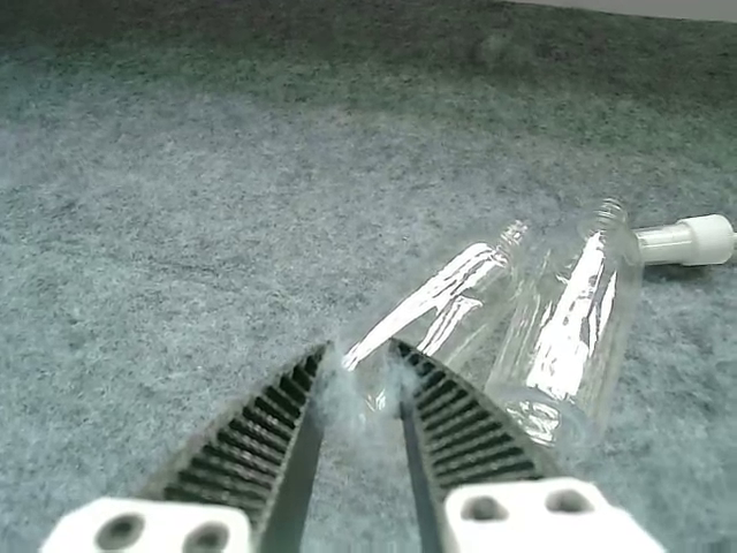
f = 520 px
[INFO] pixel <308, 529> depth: 17.9 cm
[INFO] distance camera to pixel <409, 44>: 36.1 cm
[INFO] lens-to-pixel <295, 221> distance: 26.5 cm
